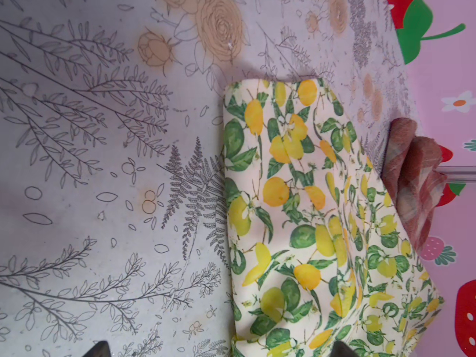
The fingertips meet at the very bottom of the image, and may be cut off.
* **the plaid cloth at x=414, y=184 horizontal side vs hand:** Right
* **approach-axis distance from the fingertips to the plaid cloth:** 30 centimeters
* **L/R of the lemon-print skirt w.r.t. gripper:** Right
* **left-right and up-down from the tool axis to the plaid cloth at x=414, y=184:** Right 31 centimeters, then down 5 centimeters
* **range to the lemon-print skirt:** 20 centimeters
